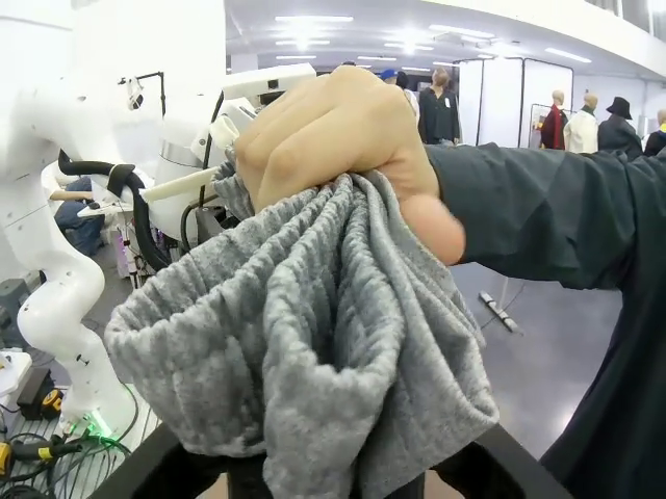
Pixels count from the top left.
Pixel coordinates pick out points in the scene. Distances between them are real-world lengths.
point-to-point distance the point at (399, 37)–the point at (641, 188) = 608 cm
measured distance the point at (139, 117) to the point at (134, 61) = 163 cm
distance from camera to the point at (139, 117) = 218 cm
